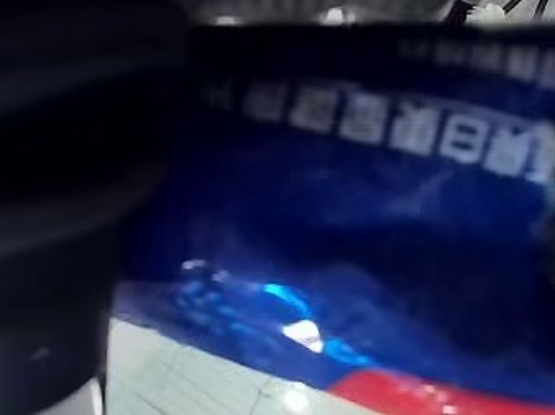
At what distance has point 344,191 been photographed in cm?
7.0

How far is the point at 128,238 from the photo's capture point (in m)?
0.073

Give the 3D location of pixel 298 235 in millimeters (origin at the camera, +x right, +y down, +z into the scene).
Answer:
(3, 4, 71)

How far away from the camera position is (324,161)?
0.233 feet

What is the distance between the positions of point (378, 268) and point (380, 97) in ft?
0.073

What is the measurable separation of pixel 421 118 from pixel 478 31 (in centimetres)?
1.2

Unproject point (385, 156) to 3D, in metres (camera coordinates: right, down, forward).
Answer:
(0.014, -0.006, 0.069)

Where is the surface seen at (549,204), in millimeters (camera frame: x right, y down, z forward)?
(33, 0, 68)

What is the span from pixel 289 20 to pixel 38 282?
2.04 inches

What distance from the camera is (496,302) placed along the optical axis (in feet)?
0.223

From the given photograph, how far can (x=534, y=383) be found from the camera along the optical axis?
67 millimetres

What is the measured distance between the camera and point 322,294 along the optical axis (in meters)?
0.070

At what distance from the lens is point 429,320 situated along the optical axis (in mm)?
68

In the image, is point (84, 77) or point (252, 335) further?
point (252, 335)

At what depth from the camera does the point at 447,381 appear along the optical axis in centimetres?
6.9

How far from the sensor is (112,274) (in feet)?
0.212

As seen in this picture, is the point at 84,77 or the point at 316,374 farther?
the point at 316,374

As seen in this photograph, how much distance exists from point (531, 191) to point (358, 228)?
0.067ft
